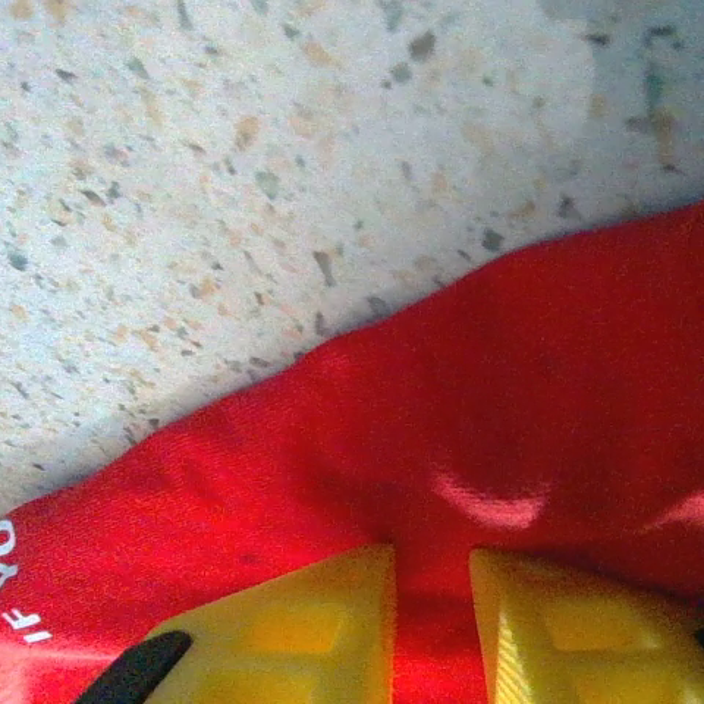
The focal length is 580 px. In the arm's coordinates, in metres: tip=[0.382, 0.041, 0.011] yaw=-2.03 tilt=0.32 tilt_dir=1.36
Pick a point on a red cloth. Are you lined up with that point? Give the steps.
Red cloth: at (651, 402)
Where the gripper would land: (439, 571)
Error right in the picture: about 0.026 m
Error up in the picture: about 0.041 m
Picture right, in the arm's axes = (cos(yaw), sin(yaw)) = (cos(-2.03), sin(-2.03)) = (-0.443, -0.896)
Picture up, in the arm's axes = (-sin(yaw), cos(yaw)) = (0.896, -0.443)
Move = error right * picture right + error up * picture up = 0.026 * (-0.443, -0.896) + 0.041 * (0.896, -0.443) = (0.025, -0.041) m
Goal = tip + move = (0.382, 0.041) + (0.025, -0.041) = (0.407, 0.000) m
Distance to move = sqrt(0.025^2 + (-0.041)^2) = 0.048 m
Lined up (within 0.02 m)? 0.048 >= 0.02, so no
